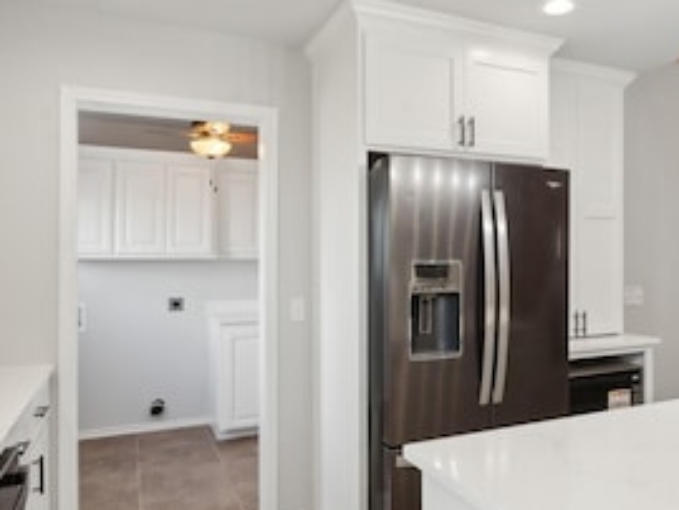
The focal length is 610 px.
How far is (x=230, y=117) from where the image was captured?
3.11 m

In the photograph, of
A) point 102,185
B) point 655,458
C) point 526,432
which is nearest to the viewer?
point 655,458

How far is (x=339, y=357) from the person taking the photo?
281 centimetres

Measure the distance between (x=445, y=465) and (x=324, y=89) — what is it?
222cm

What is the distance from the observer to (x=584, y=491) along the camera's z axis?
1.08 metres

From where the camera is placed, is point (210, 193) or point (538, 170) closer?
point (538, 170)

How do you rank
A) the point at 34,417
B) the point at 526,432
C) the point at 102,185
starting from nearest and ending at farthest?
the point at 526,432 → the point at 34,417 → the point at 102,185

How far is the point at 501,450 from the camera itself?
134cm

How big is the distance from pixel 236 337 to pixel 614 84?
10.7 ft

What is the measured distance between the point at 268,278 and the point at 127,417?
2711 mm

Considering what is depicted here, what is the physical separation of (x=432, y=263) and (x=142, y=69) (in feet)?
5.37

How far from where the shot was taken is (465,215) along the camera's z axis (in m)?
2.51

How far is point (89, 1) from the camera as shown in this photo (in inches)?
111

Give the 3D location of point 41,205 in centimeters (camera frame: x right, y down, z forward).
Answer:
(-126, -21, 288)

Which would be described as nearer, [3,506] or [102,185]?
[3,506]

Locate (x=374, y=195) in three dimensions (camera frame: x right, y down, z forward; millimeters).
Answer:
(176, -246, 2566)

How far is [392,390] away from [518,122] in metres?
1.43

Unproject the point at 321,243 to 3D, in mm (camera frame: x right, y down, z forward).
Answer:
(-54, -52, 3089)

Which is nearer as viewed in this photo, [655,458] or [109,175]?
[655,458]

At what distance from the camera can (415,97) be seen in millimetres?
2677

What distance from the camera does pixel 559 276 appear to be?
267cm

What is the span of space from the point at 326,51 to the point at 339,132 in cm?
46

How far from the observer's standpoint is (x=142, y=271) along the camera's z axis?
5.28 meters
